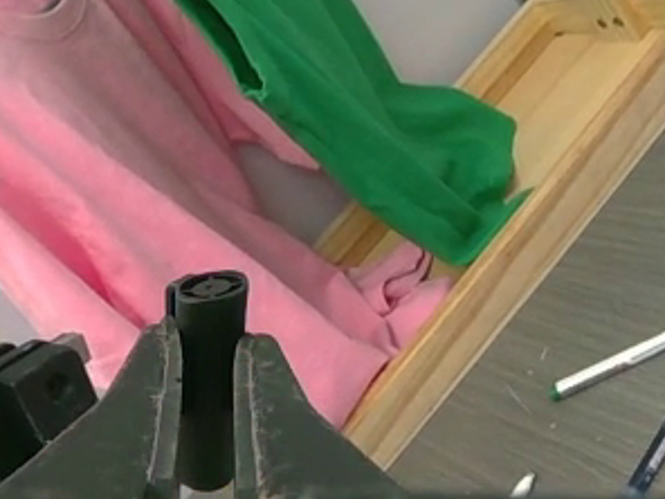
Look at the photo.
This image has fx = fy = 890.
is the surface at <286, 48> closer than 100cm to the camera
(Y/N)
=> Y
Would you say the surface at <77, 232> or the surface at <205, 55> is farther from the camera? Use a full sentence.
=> Of the surface at <77, 232> and the surface at <205, 55>, the more remote from the camera is the surface at <205, 55>.
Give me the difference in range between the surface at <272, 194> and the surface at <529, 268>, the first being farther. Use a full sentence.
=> The difference in camera distance, the surface at <272, 194> minus the surface at <529, 268>, is 14.3cm.
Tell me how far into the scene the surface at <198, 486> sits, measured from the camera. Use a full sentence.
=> Measured from the camera, the surface at <198, 486> is 13.6cm away.
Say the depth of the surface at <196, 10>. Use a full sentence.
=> The surface at <196, 10> appears at a camera distance of 56.3cm.
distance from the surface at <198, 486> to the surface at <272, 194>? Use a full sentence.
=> Taking depth into account, the surface at <198, 486> and the surface at <272, 194> are 72.6cm apart.
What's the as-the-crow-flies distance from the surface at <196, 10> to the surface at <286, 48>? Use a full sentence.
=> Between the surface at <196, 10> and the surface at <286, 48>, the distance is 6.9cm.
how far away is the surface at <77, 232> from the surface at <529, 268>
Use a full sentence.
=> The straight-line distance between the surface at <529, 268> and the surface at <77, 232> is 35.9cm.
